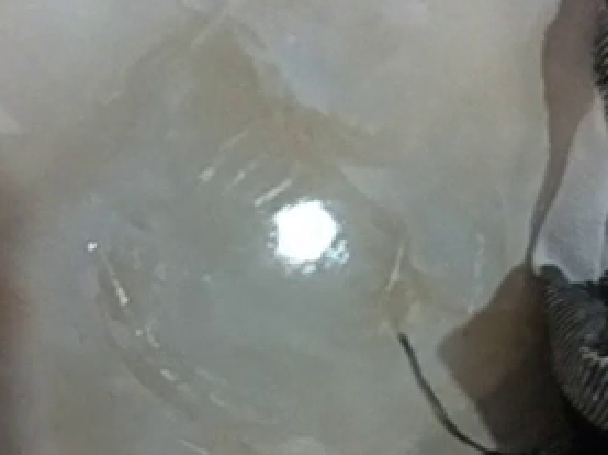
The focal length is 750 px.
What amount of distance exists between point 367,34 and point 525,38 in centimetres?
2.8

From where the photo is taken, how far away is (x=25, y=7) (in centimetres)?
9.7

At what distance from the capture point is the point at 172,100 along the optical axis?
0.335ft

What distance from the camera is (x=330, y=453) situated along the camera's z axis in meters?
0.10

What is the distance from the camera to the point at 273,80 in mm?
106

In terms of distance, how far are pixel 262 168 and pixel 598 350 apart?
0.05m

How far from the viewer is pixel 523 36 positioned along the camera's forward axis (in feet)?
0.38

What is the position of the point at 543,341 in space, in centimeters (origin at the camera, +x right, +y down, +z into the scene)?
(3.8, 1.8, 11.5)

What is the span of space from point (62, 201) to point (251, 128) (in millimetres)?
28

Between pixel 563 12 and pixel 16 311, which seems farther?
pixel 563 12

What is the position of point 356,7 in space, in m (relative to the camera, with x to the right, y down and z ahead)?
(0.008, -0.033, 0.110)

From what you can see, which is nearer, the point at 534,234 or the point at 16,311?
the point at 16,311

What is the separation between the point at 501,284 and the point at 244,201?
1.66 inches

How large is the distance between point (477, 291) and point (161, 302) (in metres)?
0.05

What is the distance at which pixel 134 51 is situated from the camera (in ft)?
0.33

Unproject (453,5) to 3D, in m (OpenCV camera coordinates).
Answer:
(0.023, -0.035, 0.114)

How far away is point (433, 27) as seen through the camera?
113 mm

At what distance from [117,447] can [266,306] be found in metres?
0.03

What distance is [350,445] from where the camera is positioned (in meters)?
0.11

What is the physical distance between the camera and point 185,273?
10.1 cm
